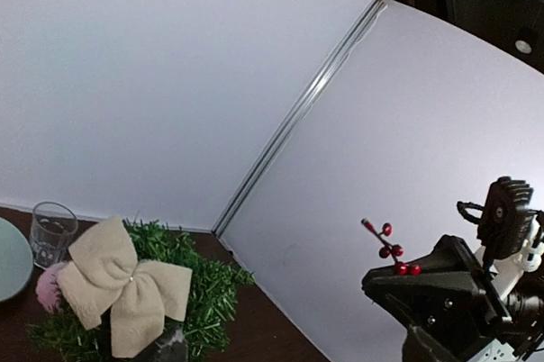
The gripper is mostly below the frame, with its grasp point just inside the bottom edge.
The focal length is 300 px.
how far in front of the tool tip is the beige felt bow at pixel [105, 276], along the approach
Answer:
Around 6.2 centimetres forward.
Tell me whether the beige felt bow at pixel [105, 276] is left or right of the end effector.
Answer:
I'd say left.
